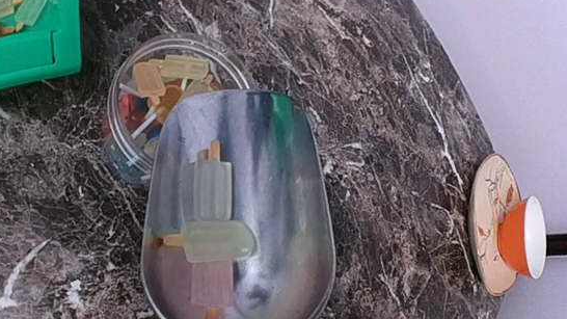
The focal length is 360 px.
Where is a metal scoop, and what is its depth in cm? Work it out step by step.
Position in the image: (284, 281)
Endpoints: (143, 271), (334, 252)
Span in pixels = sqrt((334 - 143)^2 + (271 - 252)^2) = 192 px
Real span: about 5.5 cm
Depth = focal length * real span / span in pixels = 360 * 5.5 / 192 = 10.3 cm
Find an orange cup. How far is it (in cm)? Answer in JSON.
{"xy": [521, 231], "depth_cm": 35.8}
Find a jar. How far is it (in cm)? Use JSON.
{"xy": [130, 148], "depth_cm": 17.2}
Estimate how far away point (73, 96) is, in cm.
21.0
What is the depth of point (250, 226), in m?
0.102
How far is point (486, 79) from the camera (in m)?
0.434
